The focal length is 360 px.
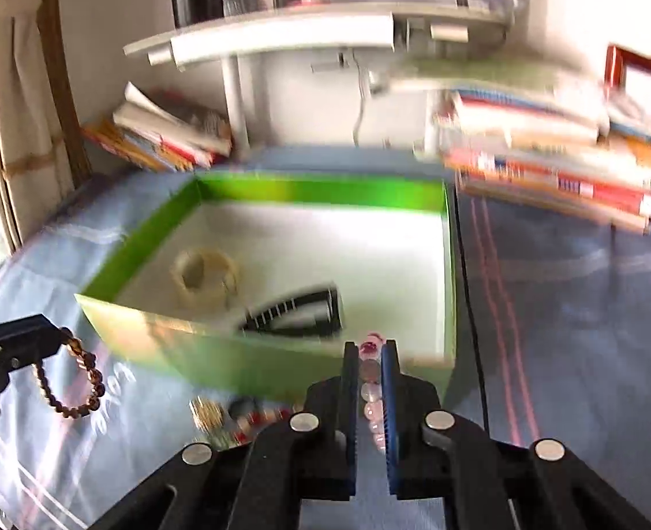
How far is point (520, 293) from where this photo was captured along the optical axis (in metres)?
0.290

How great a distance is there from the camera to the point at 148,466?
0.649 ft

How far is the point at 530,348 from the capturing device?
243mm

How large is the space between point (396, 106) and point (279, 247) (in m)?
0.373

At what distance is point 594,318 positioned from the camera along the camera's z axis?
0.827ft

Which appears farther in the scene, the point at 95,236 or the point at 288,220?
the point at 95,236

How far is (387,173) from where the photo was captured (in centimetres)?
52.1

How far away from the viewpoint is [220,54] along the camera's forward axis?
32.1 cm

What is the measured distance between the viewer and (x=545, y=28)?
0.422 meters

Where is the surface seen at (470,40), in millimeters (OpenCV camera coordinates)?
(210, -347, 433)

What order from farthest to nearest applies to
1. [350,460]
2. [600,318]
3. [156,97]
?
1. [156,97]
2. [600,318]
3. [350,460]

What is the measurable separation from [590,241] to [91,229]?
0.677m

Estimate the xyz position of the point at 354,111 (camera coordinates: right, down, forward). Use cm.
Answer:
(4.8, -28.1, 60.9)

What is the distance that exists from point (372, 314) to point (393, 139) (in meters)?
0.439

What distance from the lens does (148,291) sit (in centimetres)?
32.2

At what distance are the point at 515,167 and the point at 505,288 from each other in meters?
0.160

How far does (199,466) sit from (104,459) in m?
0.222

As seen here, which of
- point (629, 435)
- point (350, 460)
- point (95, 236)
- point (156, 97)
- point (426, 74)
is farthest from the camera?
point (156, 97)

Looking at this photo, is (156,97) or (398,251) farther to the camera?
(156,97)

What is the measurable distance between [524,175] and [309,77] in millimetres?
415

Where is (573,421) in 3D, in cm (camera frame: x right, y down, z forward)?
(17.0, 11.2, 18.7)

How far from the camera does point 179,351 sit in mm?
224

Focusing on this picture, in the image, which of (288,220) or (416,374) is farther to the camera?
(288,220)
